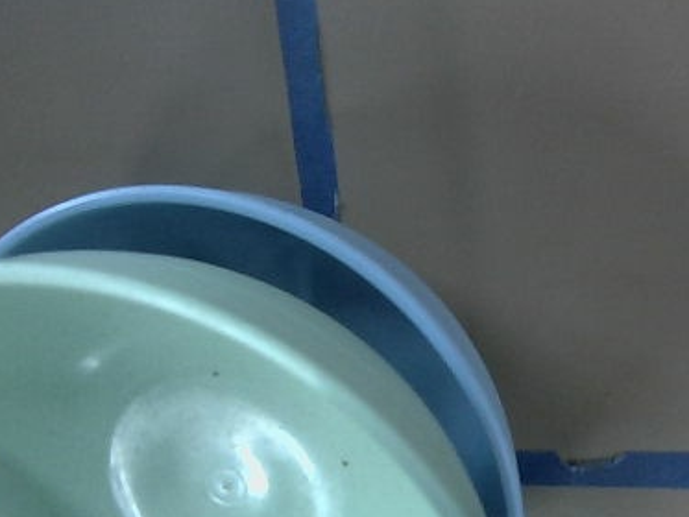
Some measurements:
Q1. Is pixel 420,405 located more distant from the camera compared to pixel 4,490? Answer yes or no.
A1. No.

Q2. Is pixel 157,281 located more distant from the camera compared to pixel 80,416? Answer yes or no.
A2. No.

Q3. Is pixel 233,316 located more distant from the camera compared to pixel 132,396? Answer yes or no.
A3. No.

Q4. What is the distance between the camera and pixel 246,447?
A4. 18 cm.

Q5. Straight-line distance, pixel 80,416 to pixel 246,447?
A5. 3 cm.

Q6. How far do you reckon pixel 157,281 is from pixel 420,405?
A6. 5 cm.

Q7. Can you measure pixel 233,316 to pixel 4,490?
A7. 9 cm.

